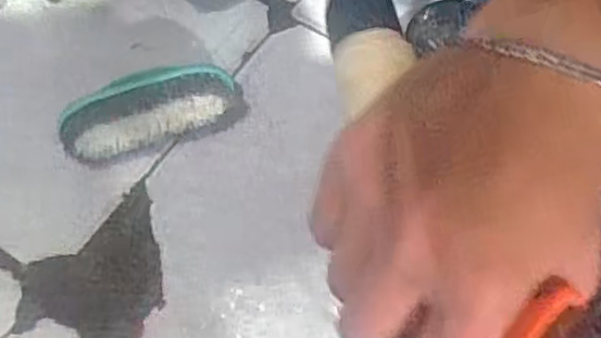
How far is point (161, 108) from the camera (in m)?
0.56
